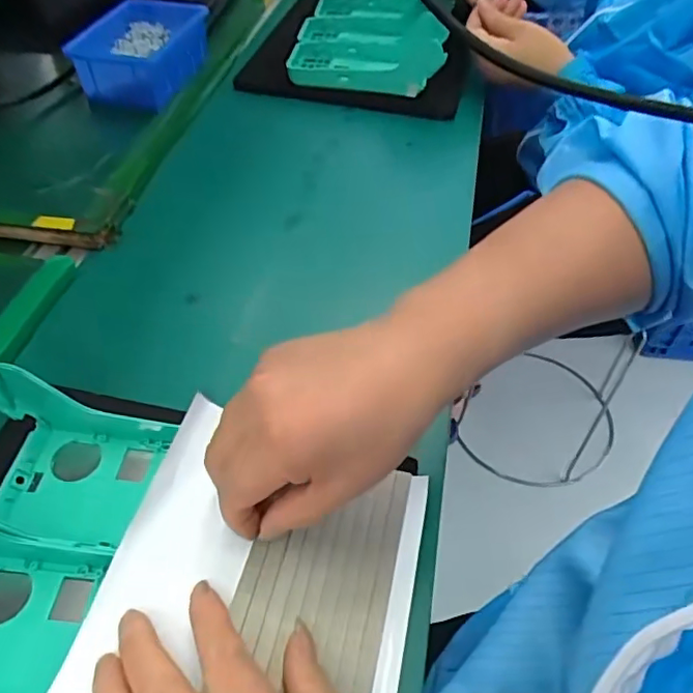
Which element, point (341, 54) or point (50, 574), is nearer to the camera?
point (50, 574)

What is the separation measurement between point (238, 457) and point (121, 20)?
1.980ft

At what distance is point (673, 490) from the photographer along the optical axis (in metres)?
0.19

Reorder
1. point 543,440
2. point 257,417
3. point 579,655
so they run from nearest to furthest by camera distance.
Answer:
1. point 579,655
2. point 257,417
3. point 543,440

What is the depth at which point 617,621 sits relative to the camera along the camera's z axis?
0.589 ft

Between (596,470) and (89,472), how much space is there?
3.305ft

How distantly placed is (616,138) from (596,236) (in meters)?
0.05

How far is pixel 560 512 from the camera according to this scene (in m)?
1.13

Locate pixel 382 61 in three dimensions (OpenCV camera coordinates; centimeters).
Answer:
(4.1, -32.1, 66.5)

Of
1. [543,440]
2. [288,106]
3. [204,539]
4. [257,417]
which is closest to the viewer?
[257,417]

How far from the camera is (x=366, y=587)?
0.30 metres

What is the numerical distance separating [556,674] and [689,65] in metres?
0.57

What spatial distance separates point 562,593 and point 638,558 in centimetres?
10.4

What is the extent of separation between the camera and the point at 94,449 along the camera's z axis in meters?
0.34

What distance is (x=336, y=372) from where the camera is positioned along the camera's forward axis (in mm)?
244

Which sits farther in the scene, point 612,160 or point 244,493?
point 612,160

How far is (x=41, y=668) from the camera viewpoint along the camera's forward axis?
258 mm

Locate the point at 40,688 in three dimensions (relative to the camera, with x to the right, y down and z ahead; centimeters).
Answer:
(-13.5, 15.1, 25.2)

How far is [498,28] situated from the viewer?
0.62 metres

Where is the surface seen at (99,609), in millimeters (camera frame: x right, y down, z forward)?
(-113, 121, 262)

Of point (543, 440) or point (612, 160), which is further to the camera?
point (543, 440)

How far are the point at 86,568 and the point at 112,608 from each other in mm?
36

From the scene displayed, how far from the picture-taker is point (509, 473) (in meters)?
1.11
